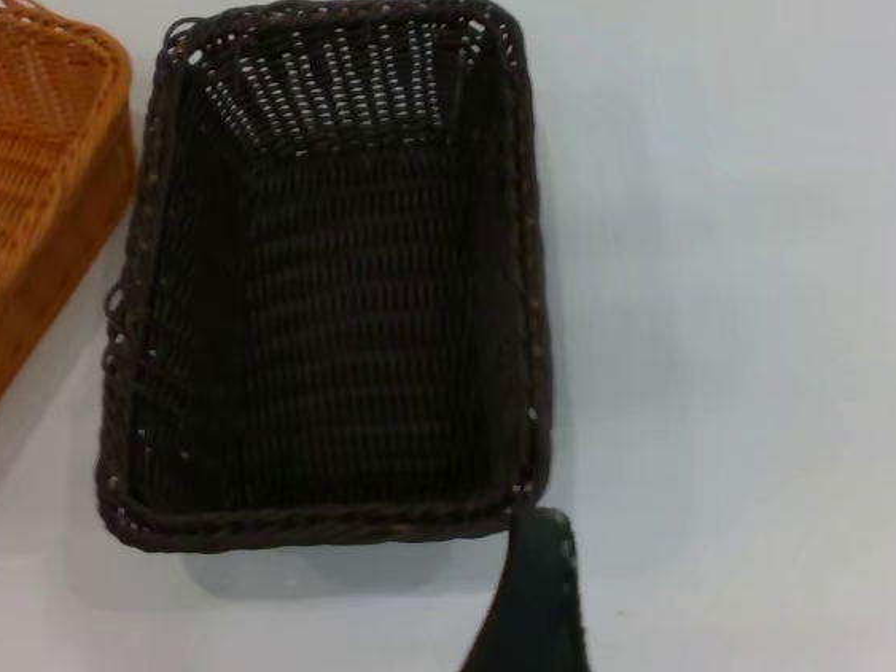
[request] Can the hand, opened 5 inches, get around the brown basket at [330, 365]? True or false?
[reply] False
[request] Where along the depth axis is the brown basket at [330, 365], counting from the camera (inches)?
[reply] 21.1 inches
